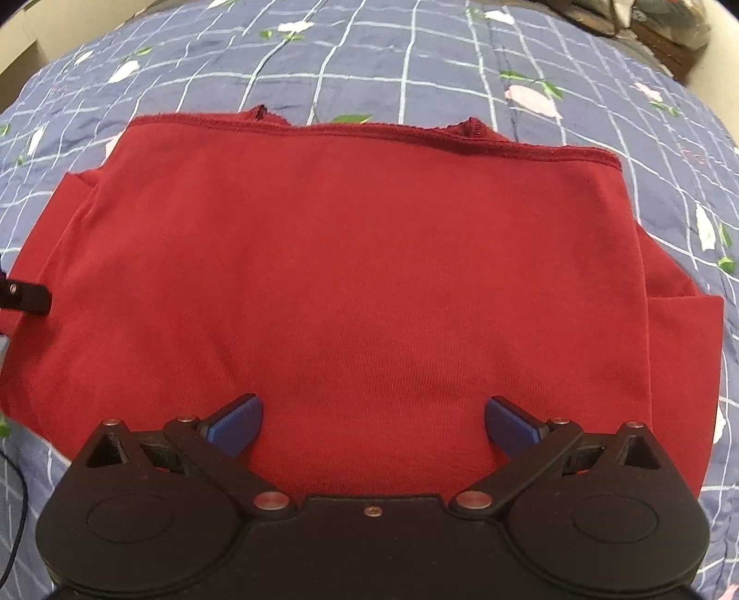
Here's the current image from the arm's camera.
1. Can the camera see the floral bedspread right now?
yes
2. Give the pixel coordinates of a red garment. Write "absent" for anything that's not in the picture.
x=360, y=277
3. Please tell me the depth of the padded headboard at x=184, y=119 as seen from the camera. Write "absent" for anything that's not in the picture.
absent
